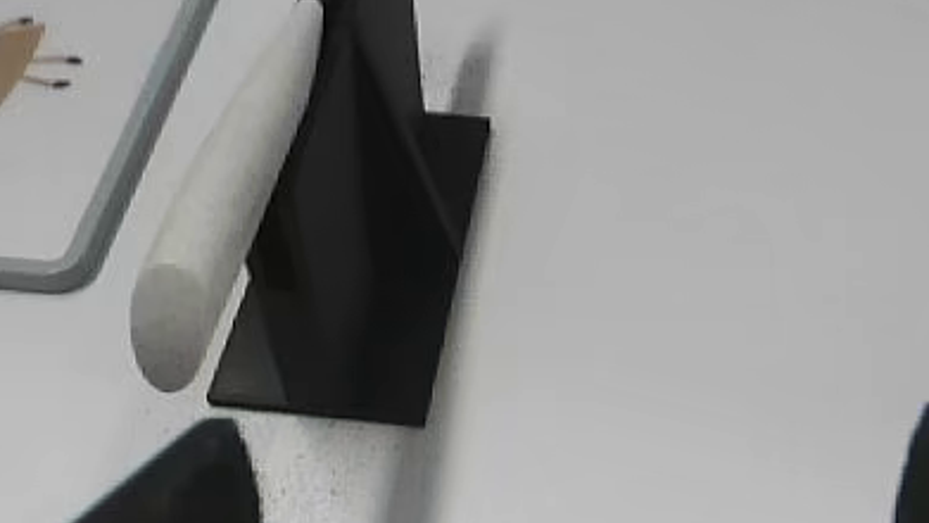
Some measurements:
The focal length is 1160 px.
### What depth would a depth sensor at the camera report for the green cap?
not visible

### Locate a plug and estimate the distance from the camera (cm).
not found

